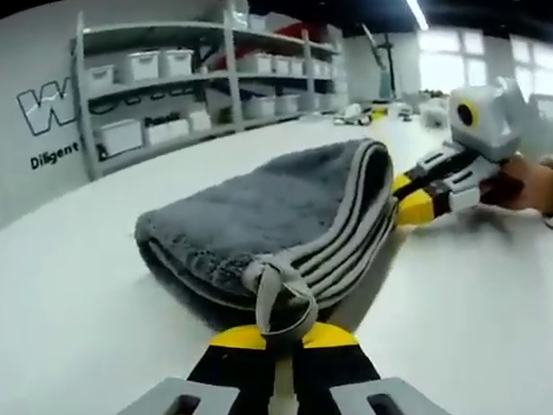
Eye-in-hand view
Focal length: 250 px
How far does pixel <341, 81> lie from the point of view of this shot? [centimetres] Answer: Around 439.4 centimetres.
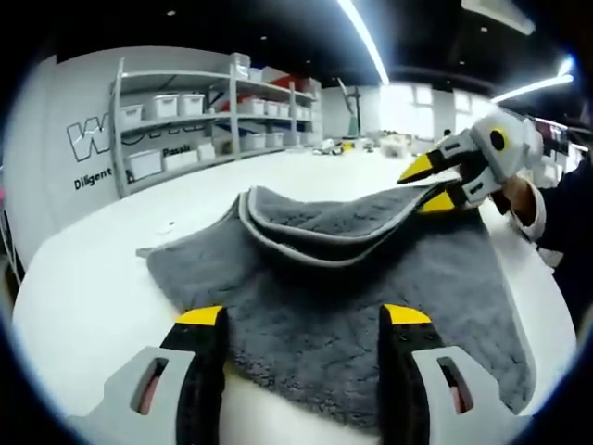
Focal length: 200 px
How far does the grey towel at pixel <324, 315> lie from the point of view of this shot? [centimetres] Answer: Around 11.5 centimetres.
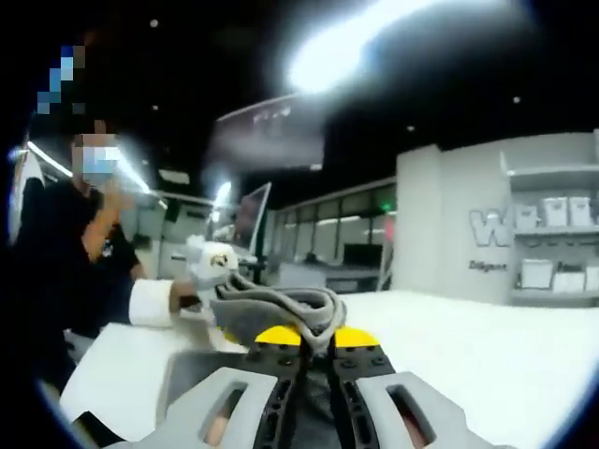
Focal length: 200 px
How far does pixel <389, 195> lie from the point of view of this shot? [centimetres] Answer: Around 350.2 centimetres.
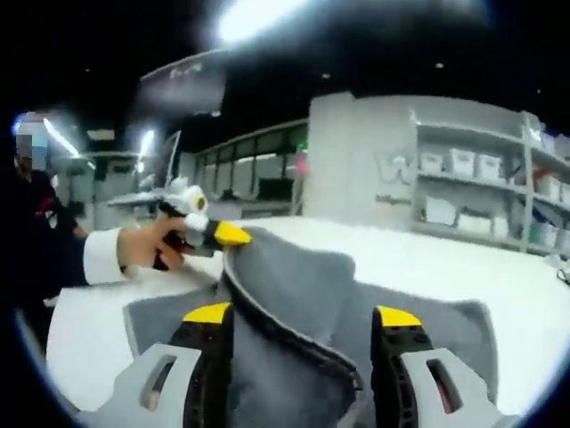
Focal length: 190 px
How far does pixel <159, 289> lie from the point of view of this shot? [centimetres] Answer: Around 22.8 centimetres.
